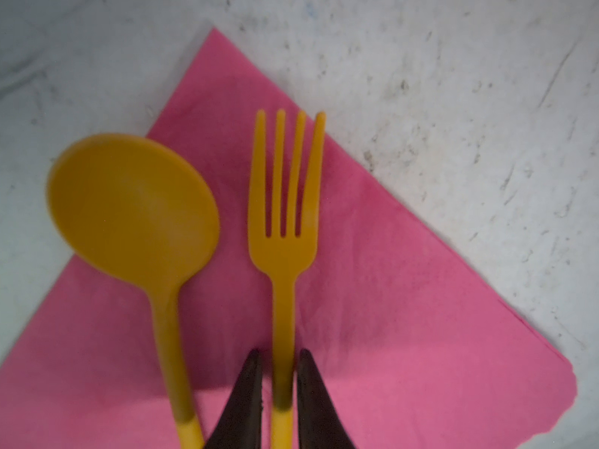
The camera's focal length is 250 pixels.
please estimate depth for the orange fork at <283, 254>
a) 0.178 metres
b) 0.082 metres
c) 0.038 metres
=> b
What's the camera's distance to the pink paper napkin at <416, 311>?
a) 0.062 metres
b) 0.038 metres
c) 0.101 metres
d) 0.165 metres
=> c
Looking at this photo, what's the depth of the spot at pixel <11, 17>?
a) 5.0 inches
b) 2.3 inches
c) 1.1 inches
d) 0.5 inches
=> b
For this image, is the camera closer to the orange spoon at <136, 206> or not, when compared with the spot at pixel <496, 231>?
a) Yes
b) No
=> a
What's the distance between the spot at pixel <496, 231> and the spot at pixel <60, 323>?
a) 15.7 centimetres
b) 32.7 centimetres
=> a
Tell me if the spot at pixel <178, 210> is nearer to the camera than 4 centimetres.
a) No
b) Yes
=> a
